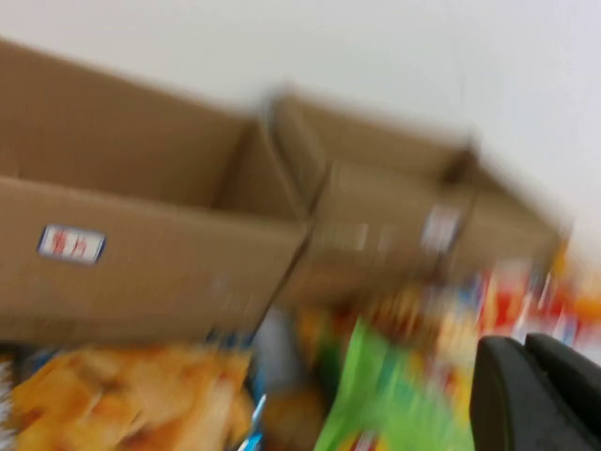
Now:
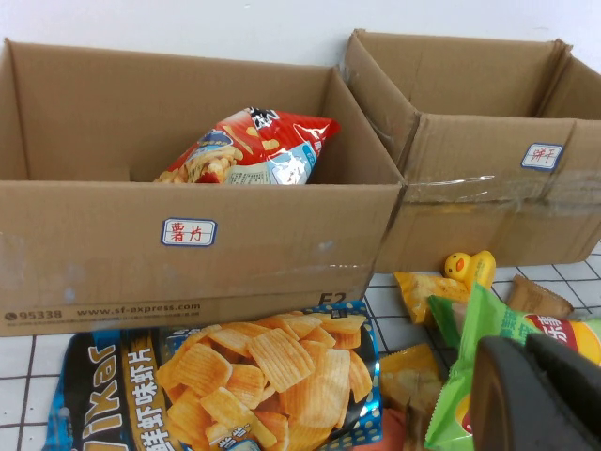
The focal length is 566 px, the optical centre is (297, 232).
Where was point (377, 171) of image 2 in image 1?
[284, 214]
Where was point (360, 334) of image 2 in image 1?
[245, 370]
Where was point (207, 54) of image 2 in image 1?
[127, 72]
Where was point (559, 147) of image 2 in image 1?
[455, 216]
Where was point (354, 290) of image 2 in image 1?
[247, 326]
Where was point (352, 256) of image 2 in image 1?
[249, 292]
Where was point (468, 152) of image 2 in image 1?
[373, 207]
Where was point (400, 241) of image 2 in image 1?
[298, 287]
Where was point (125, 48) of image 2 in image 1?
[40, 48]
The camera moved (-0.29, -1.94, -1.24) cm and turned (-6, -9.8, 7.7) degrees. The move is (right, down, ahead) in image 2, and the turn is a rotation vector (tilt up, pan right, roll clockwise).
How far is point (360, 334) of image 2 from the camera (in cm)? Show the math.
In image 1: (245, 370)
Lens distortion: small
Corrected for the turn = (245, 370) rotated by (6, 9.8, -7.7) degrees = (357, 308)
Parallax in y = 308 - 334 = -26 px
Pixels from centre = 308 - 232 = 76 px
Depth = (focal length * move down - pixels from centre * move ahead) / parallax = (566 * (-1.94) - 76 * (-1.24)) / (-26) = (-1098.04 - (-94.24)) / (-26) = -1003.8 / (-26) = 38.6 cm
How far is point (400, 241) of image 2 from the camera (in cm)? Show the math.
In image 1: (298, 287)
Lens distortion: small
Corrected for the turn = (298, 287) rotated by (6, 9.8, -7.7) degrees = (399, 221)
Parallax in y = 221 - 241 = -20 px
Pixels from centre = 221 - 232 = -11 px
Depth = (focal length * move down - pixels from centre * move ahead) / parallax = (566 * (-1.94) - (-11) * (-1.24)) / (-20) = (-1098.04 - 13.64) / (-20) = -1111.68 / (-20) = 55.6 cm
